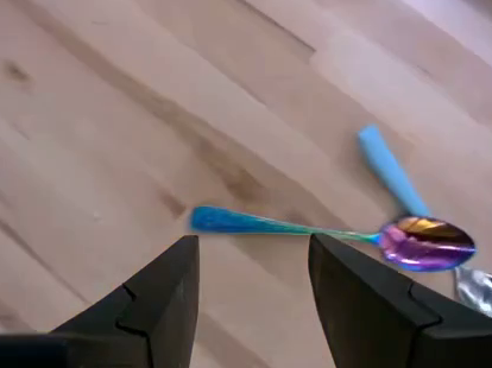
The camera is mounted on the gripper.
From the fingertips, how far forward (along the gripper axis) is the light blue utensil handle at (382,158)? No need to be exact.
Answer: 17 cm
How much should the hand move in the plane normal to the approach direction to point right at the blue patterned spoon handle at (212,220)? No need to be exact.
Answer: Left: 2 cm, down: 5 cm
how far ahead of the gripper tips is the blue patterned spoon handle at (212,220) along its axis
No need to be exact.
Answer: 15 cm
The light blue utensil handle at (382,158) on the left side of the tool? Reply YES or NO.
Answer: NO
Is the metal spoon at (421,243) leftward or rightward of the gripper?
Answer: Right
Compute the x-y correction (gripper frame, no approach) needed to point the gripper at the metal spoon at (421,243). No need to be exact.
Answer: Right: 12 cm, down: 7 cm
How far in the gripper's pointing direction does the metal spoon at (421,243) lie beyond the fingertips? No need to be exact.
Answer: 14 cm
